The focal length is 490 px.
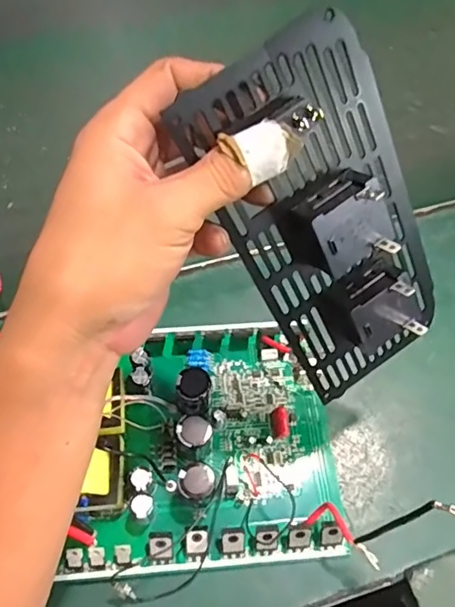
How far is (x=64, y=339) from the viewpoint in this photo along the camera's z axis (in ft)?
0.605

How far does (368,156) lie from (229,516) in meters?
0.251

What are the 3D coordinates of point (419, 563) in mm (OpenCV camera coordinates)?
(131, 177, 332)

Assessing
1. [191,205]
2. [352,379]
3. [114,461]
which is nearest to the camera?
[191,205]

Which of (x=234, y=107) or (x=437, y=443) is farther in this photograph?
(x=437, y=443)

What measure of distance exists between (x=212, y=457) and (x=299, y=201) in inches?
8.22

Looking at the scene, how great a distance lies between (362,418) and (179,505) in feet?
0.509

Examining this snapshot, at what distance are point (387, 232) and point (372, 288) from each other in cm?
3.1

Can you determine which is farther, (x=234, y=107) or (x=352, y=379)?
(x=352, y=379)

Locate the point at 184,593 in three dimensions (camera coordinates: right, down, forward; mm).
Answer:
(-29, 193, 323)

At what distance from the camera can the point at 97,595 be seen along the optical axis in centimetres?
32.2

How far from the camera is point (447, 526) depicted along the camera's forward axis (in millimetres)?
345

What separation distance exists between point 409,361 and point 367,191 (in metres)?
0.230

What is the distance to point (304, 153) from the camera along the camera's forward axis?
0.738 feet

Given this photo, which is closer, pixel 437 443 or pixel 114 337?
pixel 114 337

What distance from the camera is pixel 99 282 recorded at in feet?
0.588

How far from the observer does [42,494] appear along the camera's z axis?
0.213m

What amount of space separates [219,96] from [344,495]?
0.285 meters

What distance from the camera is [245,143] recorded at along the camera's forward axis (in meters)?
0.199

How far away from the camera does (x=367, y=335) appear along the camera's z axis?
25.6 centimetres

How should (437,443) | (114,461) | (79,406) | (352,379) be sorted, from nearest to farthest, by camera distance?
(79,406)
(352,379)
(114,461)
(437,443)

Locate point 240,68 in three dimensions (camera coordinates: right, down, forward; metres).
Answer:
(0.005, -0.093, 0.200)

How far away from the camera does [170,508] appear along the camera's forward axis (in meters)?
0.344
